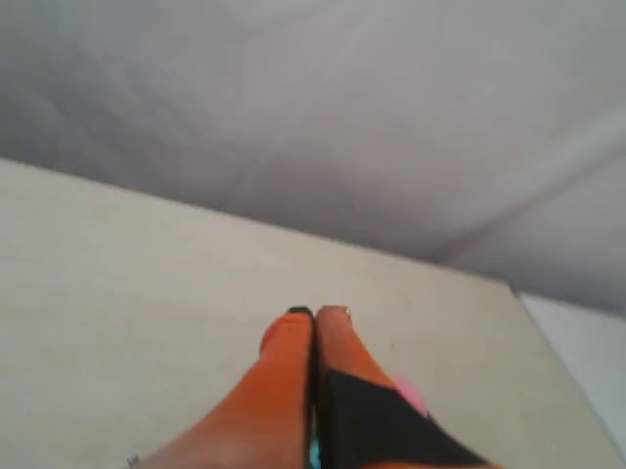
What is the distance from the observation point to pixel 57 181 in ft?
1.62

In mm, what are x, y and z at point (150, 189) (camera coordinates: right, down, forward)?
(-258, -38, 773)

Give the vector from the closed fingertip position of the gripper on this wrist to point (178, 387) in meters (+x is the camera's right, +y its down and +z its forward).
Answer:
(-0.116, 0.119, 0.298)

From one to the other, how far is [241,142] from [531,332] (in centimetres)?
62.5

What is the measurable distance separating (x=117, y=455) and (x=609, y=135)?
0.80m

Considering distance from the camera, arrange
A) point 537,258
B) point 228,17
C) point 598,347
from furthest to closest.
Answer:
1. point 537,258
2. point 598,347
3. point 228,17

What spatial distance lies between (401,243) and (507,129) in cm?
30.4

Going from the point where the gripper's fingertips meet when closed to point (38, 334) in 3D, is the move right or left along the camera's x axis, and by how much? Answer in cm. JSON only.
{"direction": "left", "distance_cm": 21.3}

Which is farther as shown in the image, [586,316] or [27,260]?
[586,316]

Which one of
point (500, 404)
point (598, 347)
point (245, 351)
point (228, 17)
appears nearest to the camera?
point (245, 351)

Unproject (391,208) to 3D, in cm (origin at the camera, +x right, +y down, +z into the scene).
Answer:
(14.6, -0.8, 87.1)

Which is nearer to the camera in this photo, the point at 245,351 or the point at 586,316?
the point at 245,351

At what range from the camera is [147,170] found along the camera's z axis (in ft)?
2.44

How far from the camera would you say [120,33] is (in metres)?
0.58

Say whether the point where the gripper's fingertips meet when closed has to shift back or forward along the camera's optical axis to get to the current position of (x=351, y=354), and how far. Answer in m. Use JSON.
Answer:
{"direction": "back", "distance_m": 0.028}

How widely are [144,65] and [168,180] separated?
0.20 metres

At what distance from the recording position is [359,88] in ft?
2.22

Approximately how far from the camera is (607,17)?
2.031ft

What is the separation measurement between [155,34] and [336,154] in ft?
1.04

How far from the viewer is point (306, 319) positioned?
0.11 meters

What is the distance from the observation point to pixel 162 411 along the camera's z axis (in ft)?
1.30

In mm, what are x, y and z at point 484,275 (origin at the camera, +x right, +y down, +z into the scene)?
(372, 134, 1039)

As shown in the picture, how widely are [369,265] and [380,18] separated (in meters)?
0.35

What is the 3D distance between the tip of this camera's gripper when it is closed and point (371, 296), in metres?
0.58

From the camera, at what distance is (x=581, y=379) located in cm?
81.7

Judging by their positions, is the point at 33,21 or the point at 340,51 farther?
the point at 340,51

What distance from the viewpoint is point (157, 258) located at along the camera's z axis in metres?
0.50
